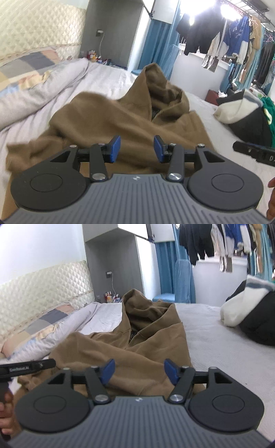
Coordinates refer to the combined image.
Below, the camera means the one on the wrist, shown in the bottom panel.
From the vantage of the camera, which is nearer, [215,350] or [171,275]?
[215,350]

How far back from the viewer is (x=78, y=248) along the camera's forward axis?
1153 mm

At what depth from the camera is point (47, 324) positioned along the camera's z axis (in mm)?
745

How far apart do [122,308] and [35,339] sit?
50.9 cm

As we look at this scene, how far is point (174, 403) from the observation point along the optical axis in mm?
56

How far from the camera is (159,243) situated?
181.9cm

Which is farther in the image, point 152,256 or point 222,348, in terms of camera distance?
point 152,256

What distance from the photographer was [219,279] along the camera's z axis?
5.606 feet

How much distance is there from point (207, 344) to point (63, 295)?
119.8 cm

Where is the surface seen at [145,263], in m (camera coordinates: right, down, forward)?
(0.081, -0.969, 1.581)

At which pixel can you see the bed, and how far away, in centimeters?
[214,345], 40.1 centimeters

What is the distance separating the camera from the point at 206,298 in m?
1.973

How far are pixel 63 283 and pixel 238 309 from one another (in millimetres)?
1320

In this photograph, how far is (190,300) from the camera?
6.486ft

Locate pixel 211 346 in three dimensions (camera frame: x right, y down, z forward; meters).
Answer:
(0.249, 0.044, 0.398)

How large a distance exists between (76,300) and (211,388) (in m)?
1.351

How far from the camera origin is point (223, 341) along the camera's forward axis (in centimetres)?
40.1

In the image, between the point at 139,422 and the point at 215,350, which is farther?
the point at 215,350
